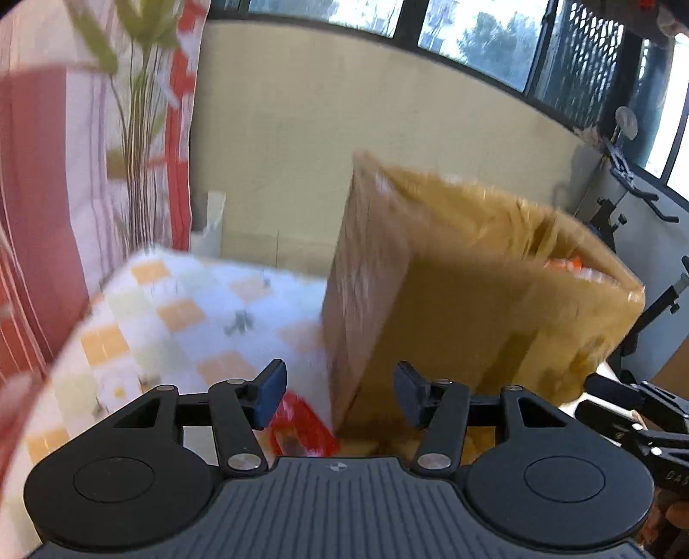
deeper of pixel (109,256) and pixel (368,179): Pixel (109,256)
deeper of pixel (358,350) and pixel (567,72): Pixel (567,72)
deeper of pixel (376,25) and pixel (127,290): Pixel (376,25)
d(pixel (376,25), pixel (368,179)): 1384 mm
